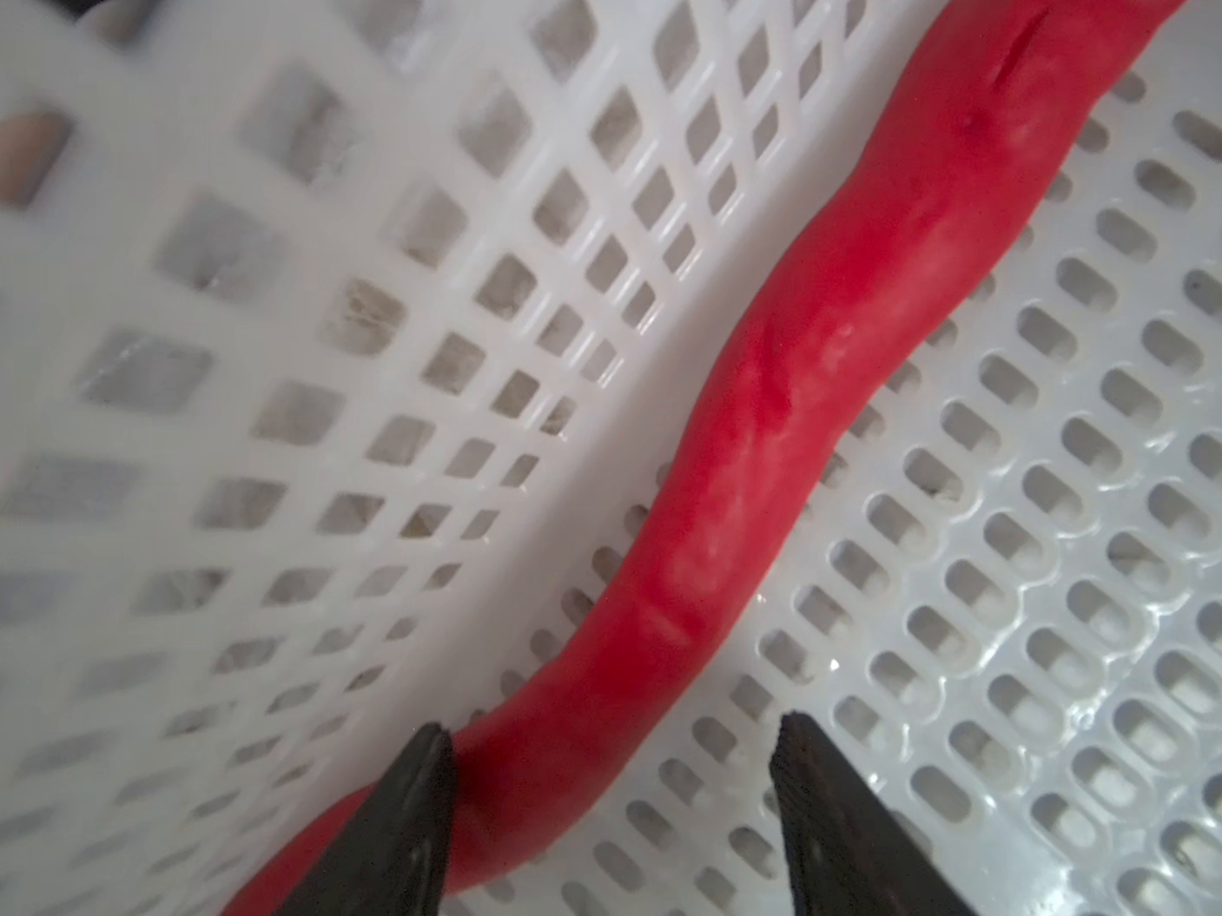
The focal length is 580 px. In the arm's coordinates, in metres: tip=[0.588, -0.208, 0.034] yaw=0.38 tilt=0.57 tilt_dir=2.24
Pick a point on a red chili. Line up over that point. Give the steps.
Red chili: pixel (829, 306)
Going straight down, the gripper lands at: (608, 761)
Error right in the image: about 0.034 m
Error up in the image: about 0.065 m
Image right, in the arm's axes = (cos(yaw), sin(yaw)) = (cos(0.38), sin(0.38)) = (0.929, 0.371)
Image up, in the arm's axes = (-sin(yaw), cos(yaw)) = (-0.371, 0.929)
Move = error right * image right + error up * image up = 0.034 * (0.929, 0.371) + 0.065 * (-0.371, 0.929) = (0.007, 0.073) m
Goal = tip + move = (0.588, -0.208) + (0.007, 0.073) = (0.595, -0.135) m
Length of the move = sqrt(0.007^2 + 0.073^2) = 0.073 m
Lined up before the move (within 0.02 m)? 0.073 >= 0.02, so no
